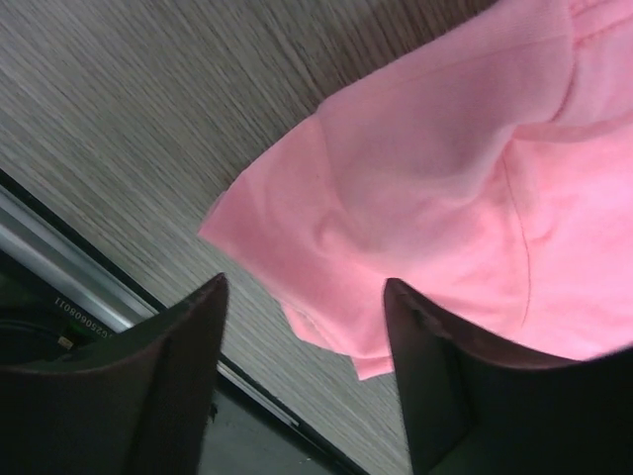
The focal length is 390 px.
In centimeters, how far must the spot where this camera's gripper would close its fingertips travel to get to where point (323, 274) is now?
2.7

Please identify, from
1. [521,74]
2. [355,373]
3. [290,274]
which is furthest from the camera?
[355,373]

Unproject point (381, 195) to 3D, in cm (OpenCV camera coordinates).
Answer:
(2.5, -1.7, 15.0)

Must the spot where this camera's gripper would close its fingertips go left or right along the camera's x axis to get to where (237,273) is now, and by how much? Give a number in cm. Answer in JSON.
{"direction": "left", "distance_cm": 3.5}

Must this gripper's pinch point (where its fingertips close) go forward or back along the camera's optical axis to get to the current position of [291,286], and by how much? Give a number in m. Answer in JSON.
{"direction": "forward", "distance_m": 0.022}

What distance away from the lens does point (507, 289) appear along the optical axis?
0.179 m

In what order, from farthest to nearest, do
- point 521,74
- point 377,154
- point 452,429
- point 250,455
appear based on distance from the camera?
1. point 250,455
2. point 377,154
3. point 521,74
4. point 452,429

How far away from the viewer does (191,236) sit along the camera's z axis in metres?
0.173

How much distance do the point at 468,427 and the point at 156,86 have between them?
0.465ft

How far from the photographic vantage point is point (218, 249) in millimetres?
177

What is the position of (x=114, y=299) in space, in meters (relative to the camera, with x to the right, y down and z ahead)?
(-0.099, 0.029, 0.189)

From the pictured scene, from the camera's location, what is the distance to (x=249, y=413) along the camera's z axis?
0.795 ft

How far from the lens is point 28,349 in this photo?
167 mm

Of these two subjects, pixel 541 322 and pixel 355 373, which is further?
pixel 355 373

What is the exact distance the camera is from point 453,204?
0.150 metres

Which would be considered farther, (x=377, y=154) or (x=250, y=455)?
(x=250, y=455)

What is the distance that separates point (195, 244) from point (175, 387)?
0.093 meters

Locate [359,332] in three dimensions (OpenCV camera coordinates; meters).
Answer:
(0.020, 0.045, 0.186)

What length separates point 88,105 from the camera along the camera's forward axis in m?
0.140

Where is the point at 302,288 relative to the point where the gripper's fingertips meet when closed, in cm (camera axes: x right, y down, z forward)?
(-0.3, 0.3, 2.3)

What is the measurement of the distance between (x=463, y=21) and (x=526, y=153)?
54 millimetres

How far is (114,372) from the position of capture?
0.204 ft

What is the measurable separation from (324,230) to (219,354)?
66mm

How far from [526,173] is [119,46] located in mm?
155

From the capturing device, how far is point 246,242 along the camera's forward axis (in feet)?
0.558

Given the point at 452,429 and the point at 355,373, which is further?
the point at 355,373

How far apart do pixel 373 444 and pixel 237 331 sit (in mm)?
146
